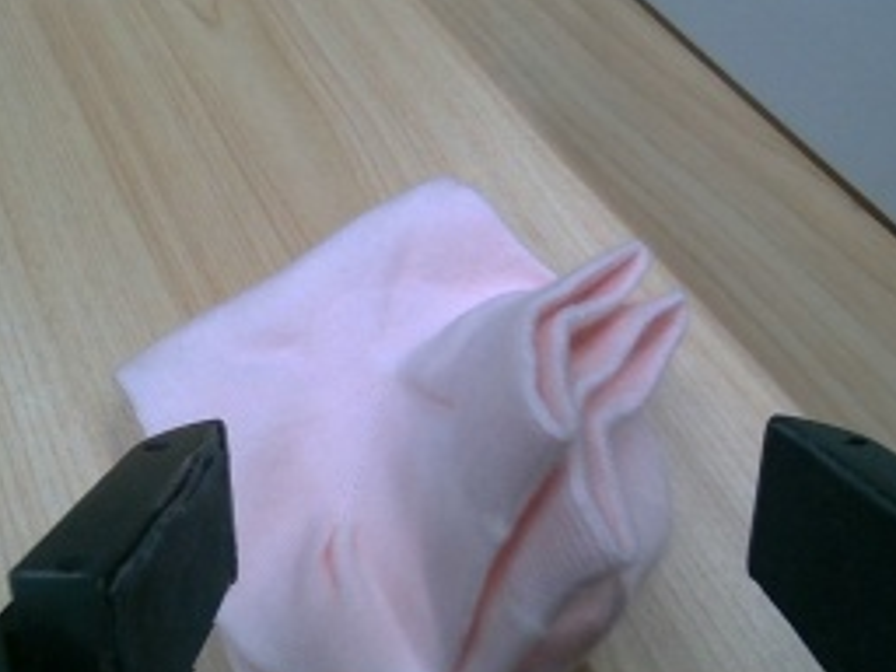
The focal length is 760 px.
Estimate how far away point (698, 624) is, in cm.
13.6
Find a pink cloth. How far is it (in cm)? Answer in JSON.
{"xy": [421, 463], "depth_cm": 12.2}
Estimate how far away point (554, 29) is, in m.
0.208
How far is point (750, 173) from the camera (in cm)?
18.5
